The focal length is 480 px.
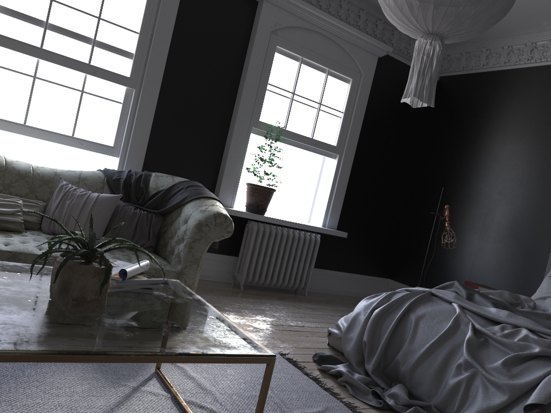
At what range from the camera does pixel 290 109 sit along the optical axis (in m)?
5.89

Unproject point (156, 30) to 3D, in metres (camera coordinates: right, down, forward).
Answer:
(-1.21, -1.89, 4.86)

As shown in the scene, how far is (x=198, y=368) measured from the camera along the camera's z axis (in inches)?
118

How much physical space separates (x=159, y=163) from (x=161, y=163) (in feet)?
0.08

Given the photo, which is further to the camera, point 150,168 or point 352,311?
point 352,311

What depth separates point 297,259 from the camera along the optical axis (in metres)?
5.95

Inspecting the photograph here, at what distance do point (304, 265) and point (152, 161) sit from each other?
2305 mm

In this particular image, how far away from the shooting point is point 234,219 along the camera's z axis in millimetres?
5826

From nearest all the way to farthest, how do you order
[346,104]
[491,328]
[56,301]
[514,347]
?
[56,301] < [514,347] < [491,328] < [346,104]

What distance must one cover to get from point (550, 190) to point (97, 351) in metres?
5.63

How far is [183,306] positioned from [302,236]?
3.77 metres

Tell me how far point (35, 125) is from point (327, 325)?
3.48 meters

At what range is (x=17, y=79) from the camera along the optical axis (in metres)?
4.39

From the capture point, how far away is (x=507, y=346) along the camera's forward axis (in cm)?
299

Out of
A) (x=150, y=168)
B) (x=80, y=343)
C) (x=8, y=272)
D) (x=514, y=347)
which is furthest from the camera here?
(x=150, y=168)

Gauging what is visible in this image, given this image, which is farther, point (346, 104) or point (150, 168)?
point (346, 104)

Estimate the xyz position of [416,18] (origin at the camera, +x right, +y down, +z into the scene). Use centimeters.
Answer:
(76, -106, 256)

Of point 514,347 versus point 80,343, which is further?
point 514,347

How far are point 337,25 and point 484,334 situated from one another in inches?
166

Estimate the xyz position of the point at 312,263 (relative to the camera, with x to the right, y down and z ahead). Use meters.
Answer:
(0.48, 0.61, 6.09)

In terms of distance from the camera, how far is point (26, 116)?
447 cm

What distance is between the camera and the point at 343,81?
6247mm

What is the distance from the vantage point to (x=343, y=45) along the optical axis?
6.10m
